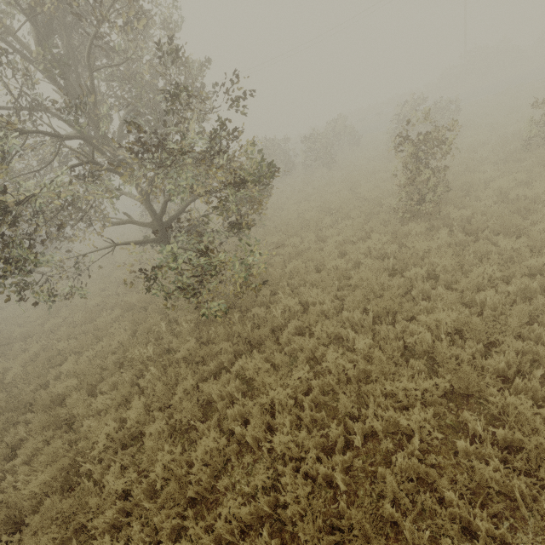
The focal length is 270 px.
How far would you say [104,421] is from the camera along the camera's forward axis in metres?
5.74

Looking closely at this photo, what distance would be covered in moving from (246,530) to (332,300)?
4909 mm

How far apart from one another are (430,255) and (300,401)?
491 cm

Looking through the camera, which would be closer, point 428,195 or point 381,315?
point 381,315

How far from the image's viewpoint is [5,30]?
20.8 feet

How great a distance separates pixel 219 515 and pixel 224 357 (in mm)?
3039

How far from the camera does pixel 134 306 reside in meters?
11.0

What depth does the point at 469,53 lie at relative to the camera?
3105 cm

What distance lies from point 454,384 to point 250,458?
349cm

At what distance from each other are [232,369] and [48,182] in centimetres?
518

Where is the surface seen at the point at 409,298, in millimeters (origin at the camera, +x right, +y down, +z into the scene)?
(3172, 603, 6324)

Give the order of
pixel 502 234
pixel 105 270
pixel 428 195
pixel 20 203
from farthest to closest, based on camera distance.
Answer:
pixel 105 270
pixel 428 195
pixel 502 234
pixel 20 203

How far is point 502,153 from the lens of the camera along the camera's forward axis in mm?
11133

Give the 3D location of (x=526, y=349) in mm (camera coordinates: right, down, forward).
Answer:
(4198, 1273, 4500)

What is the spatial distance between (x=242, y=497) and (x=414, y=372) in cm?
348

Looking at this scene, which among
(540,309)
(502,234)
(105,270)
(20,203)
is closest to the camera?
(540,309)

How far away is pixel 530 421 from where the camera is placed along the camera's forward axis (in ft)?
11.3

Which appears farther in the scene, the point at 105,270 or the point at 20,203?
the point at 105,270

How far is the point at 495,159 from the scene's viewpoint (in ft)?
35.6

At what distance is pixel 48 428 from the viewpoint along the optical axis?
6.43 meters

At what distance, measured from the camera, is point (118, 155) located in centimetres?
799

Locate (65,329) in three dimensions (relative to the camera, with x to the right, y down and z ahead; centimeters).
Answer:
(-781, 218, 1031)

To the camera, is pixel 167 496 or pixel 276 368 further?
pixel 276 368
